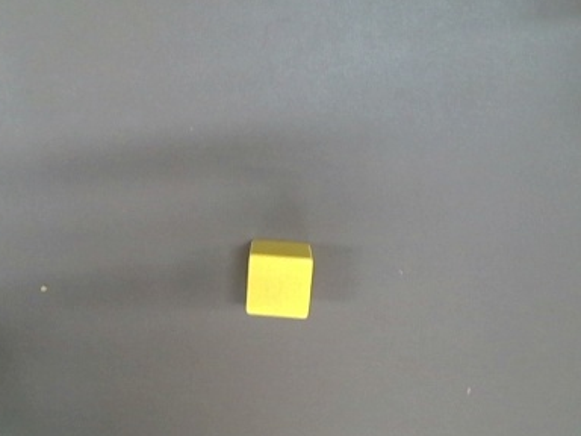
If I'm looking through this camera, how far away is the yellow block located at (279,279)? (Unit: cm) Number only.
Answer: 45.3
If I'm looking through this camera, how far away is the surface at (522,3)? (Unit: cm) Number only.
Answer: 45.8
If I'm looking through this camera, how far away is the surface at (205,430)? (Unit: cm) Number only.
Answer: 53.3
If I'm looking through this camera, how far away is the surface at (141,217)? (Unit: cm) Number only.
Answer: 49.0
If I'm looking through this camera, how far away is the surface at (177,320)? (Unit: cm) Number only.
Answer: 50.9
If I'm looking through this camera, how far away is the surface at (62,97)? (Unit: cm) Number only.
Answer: 46.8
